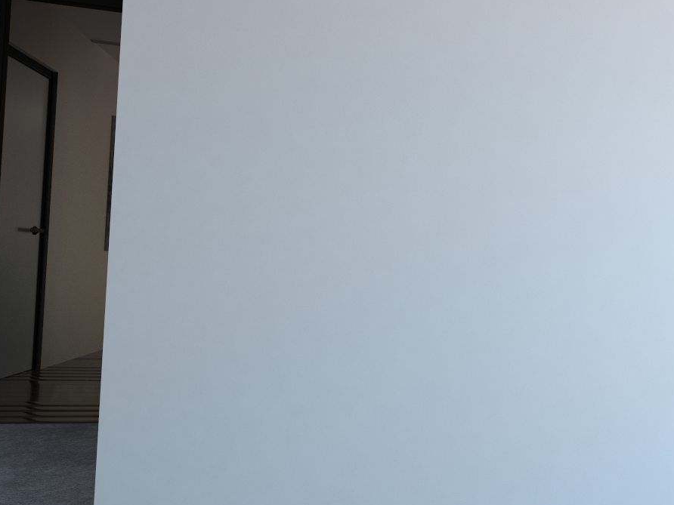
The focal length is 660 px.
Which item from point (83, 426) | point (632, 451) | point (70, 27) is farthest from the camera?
point (70, 27)

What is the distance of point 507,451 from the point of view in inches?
73.8

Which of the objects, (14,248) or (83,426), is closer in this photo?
(83,426)

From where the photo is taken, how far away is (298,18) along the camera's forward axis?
1.92 meters

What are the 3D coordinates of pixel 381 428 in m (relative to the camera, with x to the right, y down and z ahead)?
(0.13, 0.50, 1.89)

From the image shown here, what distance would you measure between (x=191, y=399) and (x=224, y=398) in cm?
9

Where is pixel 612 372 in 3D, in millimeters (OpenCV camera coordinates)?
(805, 353, 1868)

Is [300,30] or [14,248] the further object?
[14,248]

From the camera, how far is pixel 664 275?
1869 mm

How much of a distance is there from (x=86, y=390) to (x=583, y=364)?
10.7 feet

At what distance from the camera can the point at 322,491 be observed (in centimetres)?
189

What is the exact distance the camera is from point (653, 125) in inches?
74.0

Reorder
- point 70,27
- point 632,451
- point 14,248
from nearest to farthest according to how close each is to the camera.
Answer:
point 632,451 < point 14,248 < point 70,27

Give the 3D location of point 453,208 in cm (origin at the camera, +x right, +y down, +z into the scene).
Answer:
(34, -13, 189)

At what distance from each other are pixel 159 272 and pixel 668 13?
65.5 inches

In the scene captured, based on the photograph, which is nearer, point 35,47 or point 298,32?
point 298,32

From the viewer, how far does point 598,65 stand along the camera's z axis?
1.89 metres

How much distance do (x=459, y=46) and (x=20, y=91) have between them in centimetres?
361

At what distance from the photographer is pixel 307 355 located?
1899 millimetres

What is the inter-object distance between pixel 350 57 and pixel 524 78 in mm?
508

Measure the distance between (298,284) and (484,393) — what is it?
62 cm

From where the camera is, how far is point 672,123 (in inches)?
73.9

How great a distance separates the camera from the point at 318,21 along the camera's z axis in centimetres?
192
